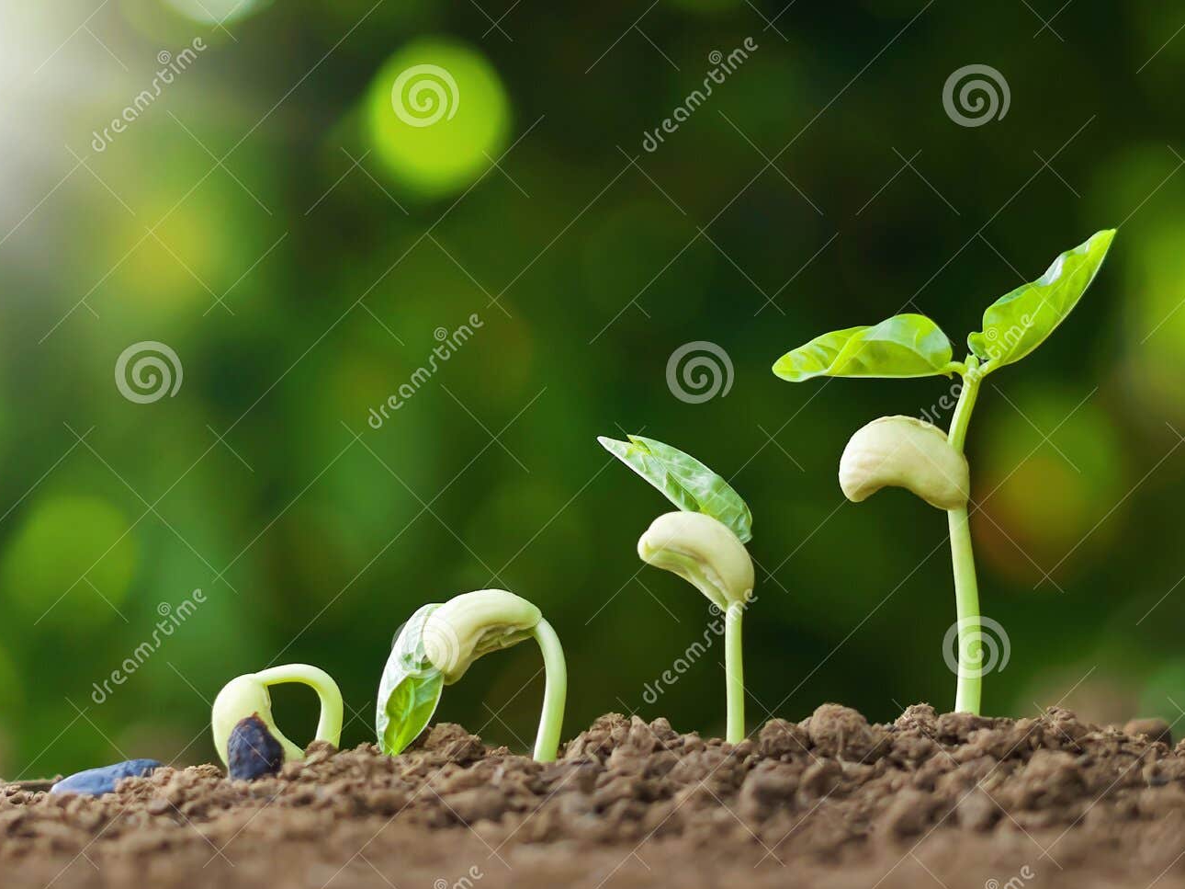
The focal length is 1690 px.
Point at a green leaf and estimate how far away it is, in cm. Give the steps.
Position in the image: (872, 352)
Edges: (773, 364), (950, 342)
Size in the image = sqrt((950 - 773)^2 + (364 - 342)^2) = 178 px
Actual size: about 2.3 cm
Distance from the camera = focal length * actual size / size in the image = 1690 * 2.3 / 178 = 21.8 cm
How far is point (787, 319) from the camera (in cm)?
29.8
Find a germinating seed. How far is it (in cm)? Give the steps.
Position in the image: (104, 777)
Edges: (50, 792), (159, 762)
Size in the image = sqrt((159 - 50)^2 + (792 - 762)^2) = 113 px
Actual size: about 1.6 cm
Distance from the camera = focal length * actual size / size in the image = 1690 * 1.6 / 113 = 23.9 cm
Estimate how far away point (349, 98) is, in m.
0.297
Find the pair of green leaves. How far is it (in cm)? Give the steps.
Position in the image: (934, 345)
Edges: (781, 377), (1099, 271)
Size in the image = sqrt((1099 - 781)^2 + (377 - 271)^2) = 335 px
Actual size: about 4.3 cm
Distance from the camera = focal length * actual size / size in the image = 1690 * 4.3 / 335 = 21.7 cm
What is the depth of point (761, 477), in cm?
29.7
